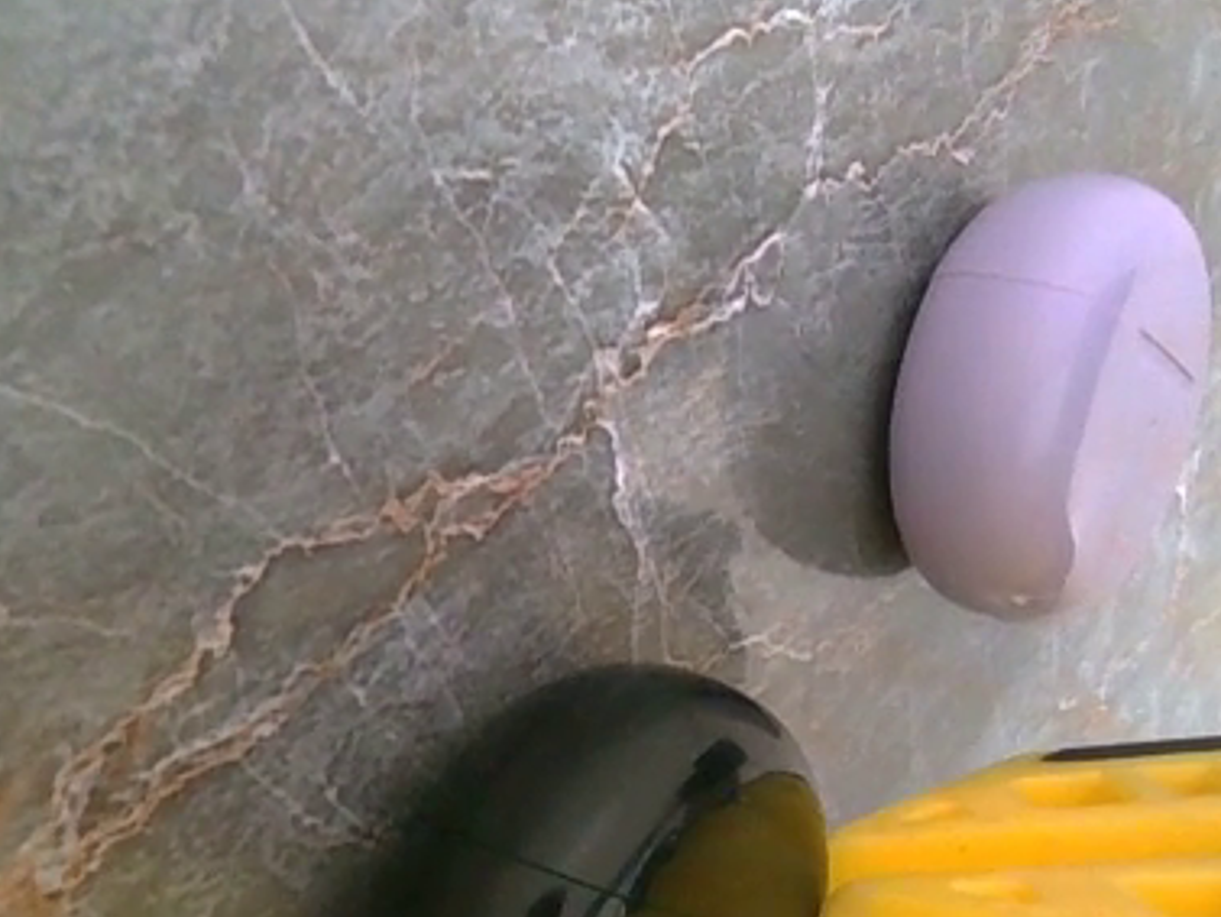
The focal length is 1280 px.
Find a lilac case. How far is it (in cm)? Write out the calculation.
Position in the image: (1050, 383)
Endpoints: (1004, 617), (1092, 175)
Size in pixels = √((1092 − 1004)² + (617 − 175)²) = 451 px
Real size ≈ 4.7 cm
Distance = focal length × real size / size in pixels = 1280 × 4.7 / 451 = 13.3 cm
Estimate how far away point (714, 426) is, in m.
0.115
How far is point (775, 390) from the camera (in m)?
0.121
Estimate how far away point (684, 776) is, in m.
0.091
